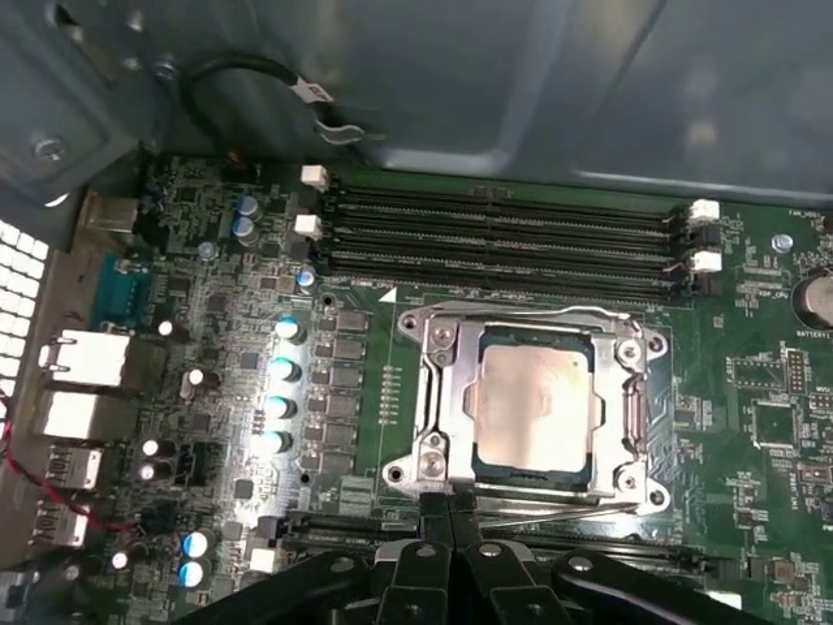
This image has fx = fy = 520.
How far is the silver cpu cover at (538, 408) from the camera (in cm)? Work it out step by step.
True size ≈ 8.3 cm
Opposite edges: (418, 404), (647, 413)
Size in the image = √((647 - 418)² + (413 - 404)²) = 229 px
Distance from the camera = focal length × true size / size in the image = 520 × 8.3 / 229 = 18.8 cm
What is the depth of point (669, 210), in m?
0.203
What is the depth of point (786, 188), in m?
0.200
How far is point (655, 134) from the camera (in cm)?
17.5
